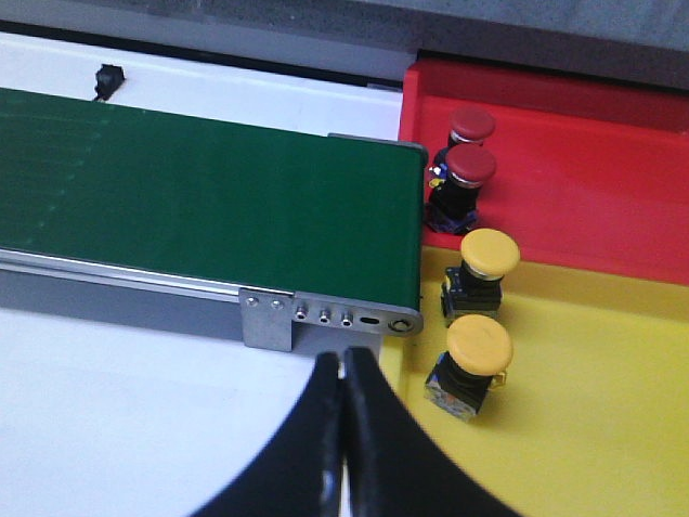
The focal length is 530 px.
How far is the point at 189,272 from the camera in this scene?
32.5cm

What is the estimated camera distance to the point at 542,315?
409 millimetres

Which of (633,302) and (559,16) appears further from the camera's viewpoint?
(559,16)

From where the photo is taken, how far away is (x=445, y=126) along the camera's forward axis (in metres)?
0.54

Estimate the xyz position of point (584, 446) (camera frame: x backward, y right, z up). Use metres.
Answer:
(-0.348, 0.153, -0.120)

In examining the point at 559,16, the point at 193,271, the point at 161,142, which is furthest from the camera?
the point at 559,16

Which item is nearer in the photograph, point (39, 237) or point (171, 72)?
point (39, 237)

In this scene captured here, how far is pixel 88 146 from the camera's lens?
1.261 feet

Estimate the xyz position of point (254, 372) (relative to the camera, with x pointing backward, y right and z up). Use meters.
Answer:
(-0.364, -0.061, -0.077)

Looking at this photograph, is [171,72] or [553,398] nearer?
[553,398]

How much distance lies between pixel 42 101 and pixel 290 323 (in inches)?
10.42

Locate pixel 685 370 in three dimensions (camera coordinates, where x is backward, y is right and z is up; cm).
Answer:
(-38.8, 24.4, -8.0)

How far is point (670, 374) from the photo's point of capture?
15.18 inches

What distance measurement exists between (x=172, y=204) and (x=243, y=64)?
28.4 centimetres

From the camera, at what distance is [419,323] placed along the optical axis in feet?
1.07

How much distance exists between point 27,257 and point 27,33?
389mm

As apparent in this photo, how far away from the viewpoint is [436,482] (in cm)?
6.8

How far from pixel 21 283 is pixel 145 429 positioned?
15.5 cm

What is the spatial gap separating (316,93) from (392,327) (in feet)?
1.08

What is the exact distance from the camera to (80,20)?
0.56 m

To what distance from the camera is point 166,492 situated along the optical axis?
31.3 cm

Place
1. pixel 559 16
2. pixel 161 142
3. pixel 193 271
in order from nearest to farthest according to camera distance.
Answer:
pixel 193 271
pixel 161 142
pixel 559 16

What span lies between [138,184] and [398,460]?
338 millimetres
